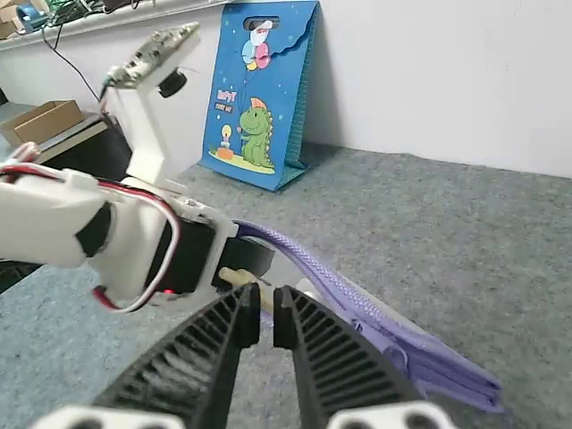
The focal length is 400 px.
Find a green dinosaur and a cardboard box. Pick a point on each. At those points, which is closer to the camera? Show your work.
Green dinosaur: pixel (255, 121), depth ≈ 60.7 cm
Cardboard box: pixel (52, 118), depth ≈ 110.9 cm
Compare the depths: 60.7 < 110.9
Closer: green dinosaur
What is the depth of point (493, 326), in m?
0.333
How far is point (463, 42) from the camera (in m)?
0.449
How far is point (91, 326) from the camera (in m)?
0.466
